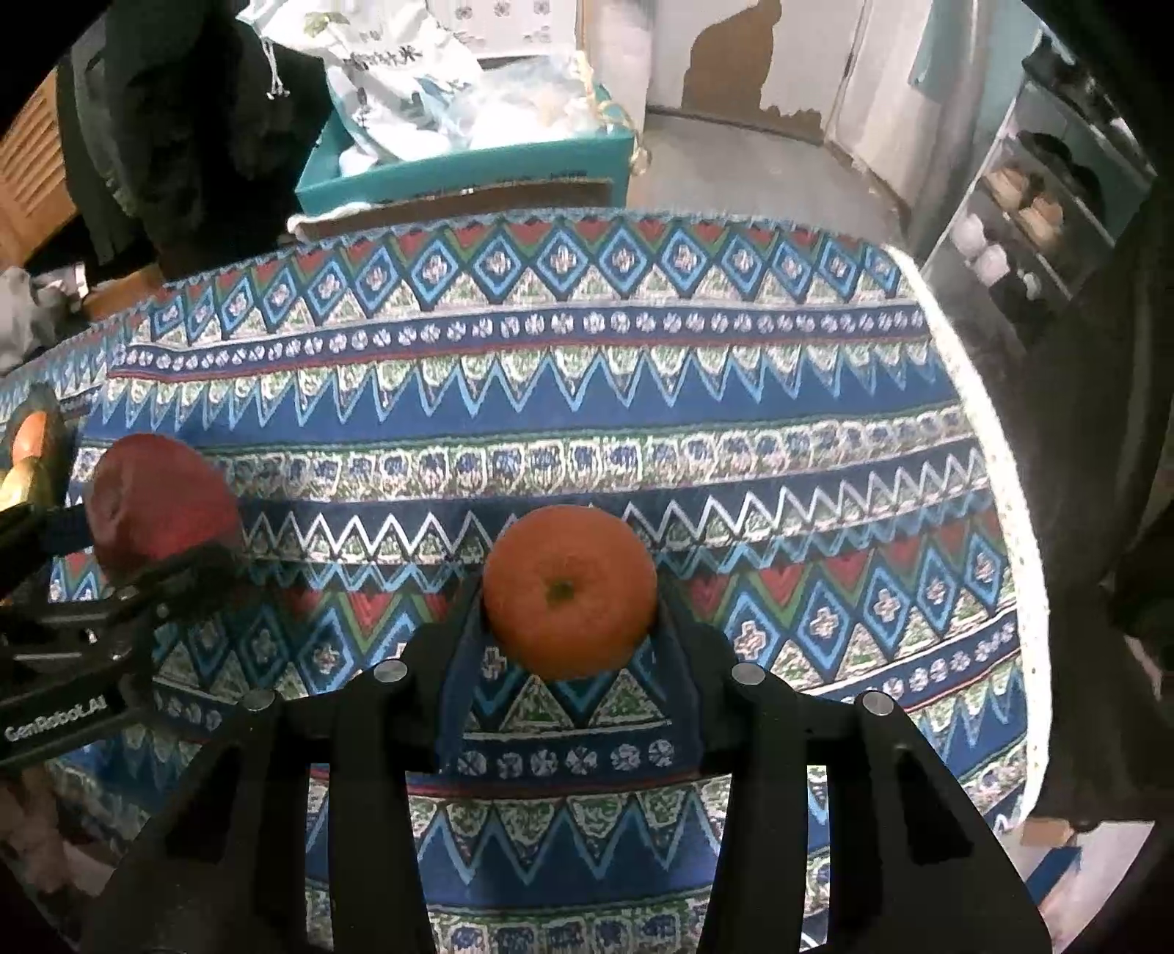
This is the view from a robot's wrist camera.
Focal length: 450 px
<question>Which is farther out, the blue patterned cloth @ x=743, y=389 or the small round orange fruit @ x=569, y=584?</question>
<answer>The blue patterned cloth.</answer>
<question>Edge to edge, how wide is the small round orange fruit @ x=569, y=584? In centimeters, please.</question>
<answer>3.8 cm.</answer>
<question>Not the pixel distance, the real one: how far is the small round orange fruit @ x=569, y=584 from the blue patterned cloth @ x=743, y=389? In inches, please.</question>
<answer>6.8 in.</answer>
